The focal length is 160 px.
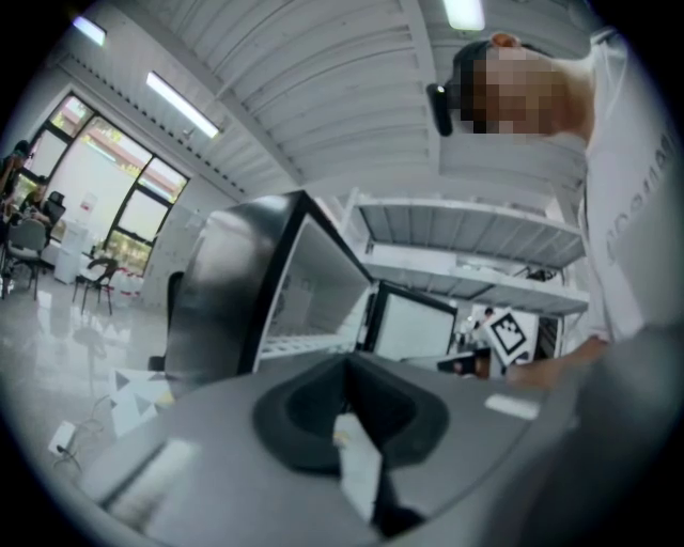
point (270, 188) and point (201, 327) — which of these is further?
point (270, 188)

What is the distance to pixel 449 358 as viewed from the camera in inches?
6.66

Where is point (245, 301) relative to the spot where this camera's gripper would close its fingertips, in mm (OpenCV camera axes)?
(-121, -21, 58)

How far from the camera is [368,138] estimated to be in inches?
57.23

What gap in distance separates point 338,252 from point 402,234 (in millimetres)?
1177

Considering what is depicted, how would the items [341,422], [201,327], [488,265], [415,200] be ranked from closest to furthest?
[201,327]
[341,422]
[415,200]
[488,265]

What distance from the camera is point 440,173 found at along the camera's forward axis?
1.461 metres

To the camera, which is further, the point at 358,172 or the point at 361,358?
the point at 358,172

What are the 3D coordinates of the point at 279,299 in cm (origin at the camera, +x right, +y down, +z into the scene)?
(-18.3, 7.5, 43.9)

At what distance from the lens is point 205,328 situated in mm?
189

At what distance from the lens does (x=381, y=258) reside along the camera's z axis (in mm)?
867

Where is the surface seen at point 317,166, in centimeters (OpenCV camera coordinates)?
(-36.8, -154.4, 204.2)

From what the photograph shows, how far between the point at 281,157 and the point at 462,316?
20.827 ft

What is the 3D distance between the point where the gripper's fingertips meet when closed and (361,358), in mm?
12

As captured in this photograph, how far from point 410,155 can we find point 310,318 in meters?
1.981

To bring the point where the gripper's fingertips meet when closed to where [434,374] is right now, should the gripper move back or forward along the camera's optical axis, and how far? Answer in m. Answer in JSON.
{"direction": "back", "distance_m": 0.043}

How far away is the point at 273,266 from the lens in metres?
0.174

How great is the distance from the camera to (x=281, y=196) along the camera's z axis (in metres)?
0.212

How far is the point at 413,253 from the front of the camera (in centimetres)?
315.2

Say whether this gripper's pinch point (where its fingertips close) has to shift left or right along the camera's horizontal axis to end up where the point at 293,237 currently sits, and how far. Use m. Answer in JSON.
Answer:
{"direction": "left", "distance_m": 0.071}

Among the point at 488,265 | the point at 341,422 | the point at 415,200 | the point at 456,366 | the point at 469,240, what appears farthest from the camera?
the point at 488,265

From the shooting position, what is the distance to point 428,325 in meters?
0.549

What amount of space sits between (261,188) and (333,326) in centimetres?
340.2

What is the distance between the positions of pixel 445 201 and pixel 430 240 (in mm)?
493

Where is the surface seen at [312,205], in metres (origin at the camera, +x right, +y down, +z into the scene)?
(-0.044, -0.096, 0.214)

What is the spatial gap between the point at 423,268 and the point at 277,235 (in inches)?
29.78

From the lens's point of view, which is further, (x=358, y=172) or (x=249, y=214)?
(x=358, y=172)
